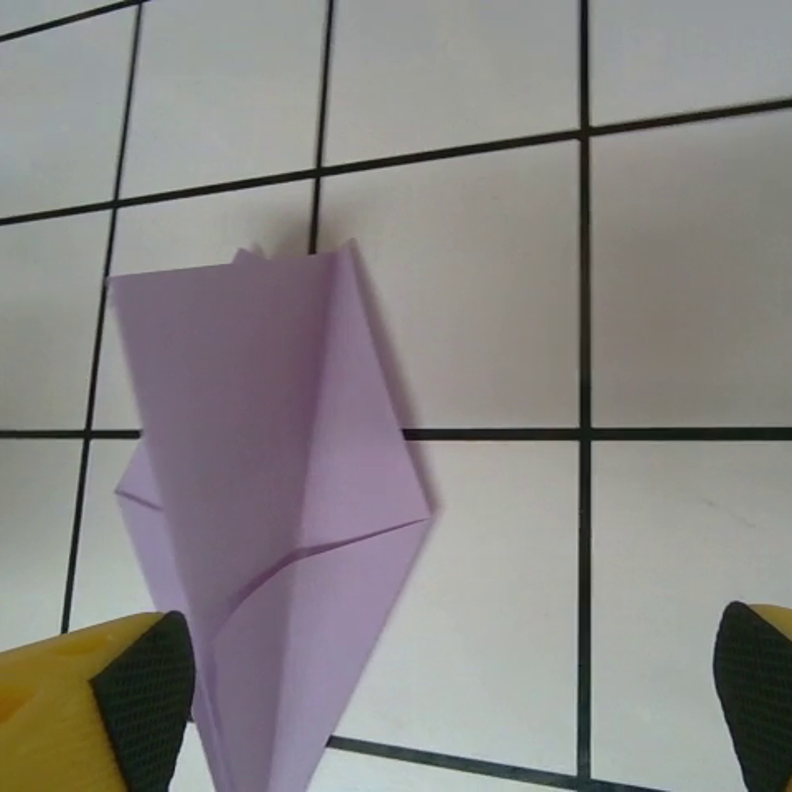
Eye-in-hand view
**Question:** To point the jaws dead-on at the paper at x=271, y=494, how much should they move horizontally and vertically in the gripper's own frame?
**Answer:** Go 5.9 centimeters to the left and 5.3 centimeters down.

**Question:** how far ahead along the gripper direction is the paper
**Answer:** Close to 11.4 centimeters.

